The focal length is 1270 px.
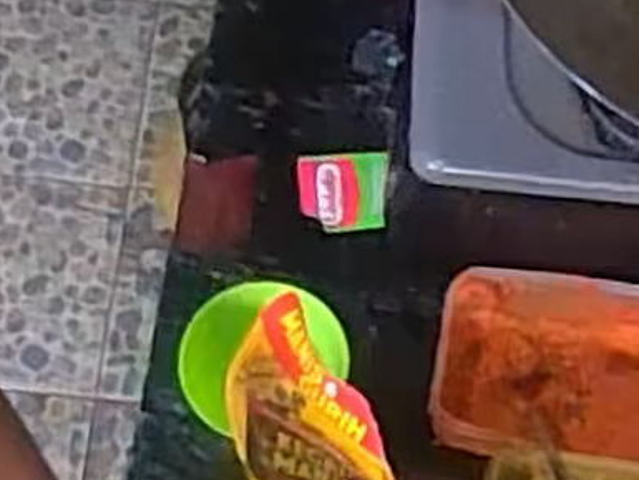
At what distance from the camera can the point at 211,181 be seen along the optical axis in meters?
0.977

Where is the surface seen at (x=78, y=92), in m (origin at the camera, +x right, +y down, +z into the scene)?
(-0.327, -0.200, 1.743)

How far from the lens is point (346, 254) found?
943 mm

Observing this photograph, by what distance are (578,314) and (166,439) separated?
0.301 metres

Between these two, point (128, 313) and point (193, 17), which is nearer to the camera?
point (128, 313)

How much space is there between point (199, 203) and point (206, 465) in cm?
20.4

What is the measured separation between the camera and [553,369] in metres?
0.880

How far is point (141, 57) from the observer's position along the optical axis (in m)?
1.758

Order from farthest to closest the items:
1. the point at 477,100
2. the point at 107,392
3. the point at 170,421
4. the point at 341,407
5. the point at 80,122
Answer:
the point at 80,122, the point at 107,392, the point at 170,421, the point at 477,100, the point at 341,407

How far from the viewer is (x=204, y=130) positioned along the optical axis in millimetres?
984

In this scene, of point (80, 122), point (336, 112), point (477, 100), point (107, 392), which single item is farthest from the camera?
point (80, 122)

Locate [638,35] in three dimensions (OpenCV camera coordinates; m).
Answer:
(0.197, -0.126, 0.786)

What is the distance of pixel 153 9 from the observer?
5.849 ft

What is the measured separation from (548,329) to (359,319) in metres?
0.137

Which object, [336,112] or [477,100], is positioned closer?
[477,100]

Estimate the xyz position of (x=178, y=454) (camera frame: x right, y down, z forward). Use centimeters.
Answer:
(-9.9, 15.0, 88.6)

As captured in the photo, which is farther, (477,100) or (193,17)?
(193,17)

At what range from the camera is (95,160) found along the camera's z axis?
169.3 cm

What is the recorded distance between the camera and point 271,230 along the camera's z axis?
0.960m

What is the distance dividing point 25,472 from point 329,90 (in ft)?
1.827

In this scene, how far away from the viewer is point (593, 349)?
0.901m

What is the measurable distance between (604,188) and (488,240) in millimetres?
128

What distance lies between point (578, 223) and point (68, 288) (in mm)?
893
